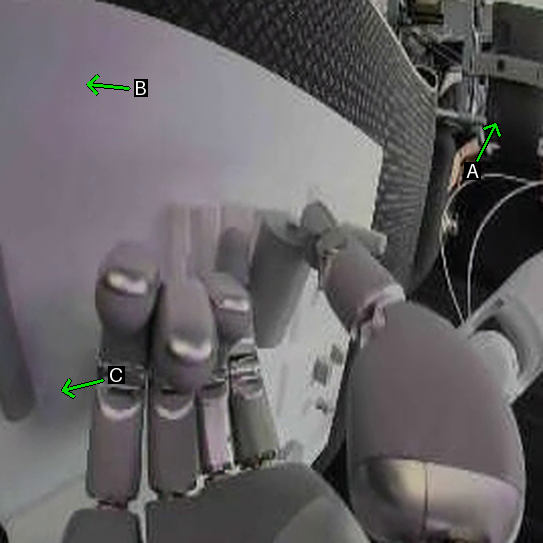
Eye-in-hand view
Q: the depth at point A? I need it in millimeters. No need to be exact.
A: 821
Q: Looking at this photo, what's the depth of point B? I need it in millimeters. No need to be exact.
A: 80
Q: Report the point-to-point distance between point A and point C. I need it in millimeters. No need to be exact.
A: 1333
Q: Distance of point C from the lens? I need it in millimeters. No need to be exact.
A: 92
